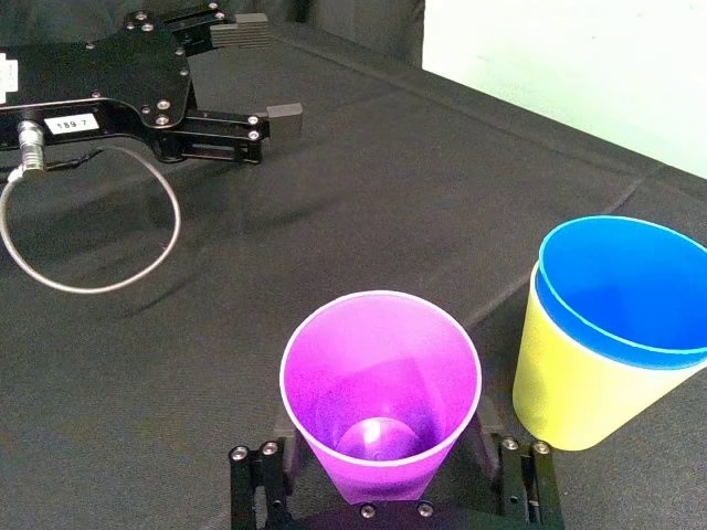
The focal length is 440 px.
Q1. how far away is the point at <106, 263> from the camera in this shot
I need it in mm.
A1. about 299 mm

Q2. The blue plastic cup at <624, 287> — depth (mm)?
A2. about 180 mm

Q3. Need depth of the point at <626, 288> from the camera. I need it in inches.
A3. about 7.1 in

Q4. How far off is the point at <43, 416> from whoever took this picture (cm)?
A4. about 22.0 cm

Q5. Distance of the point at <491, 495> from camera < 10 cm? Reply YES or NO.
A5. NO

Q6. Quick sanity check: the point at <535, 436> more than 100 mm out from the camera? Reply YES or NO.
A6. YES

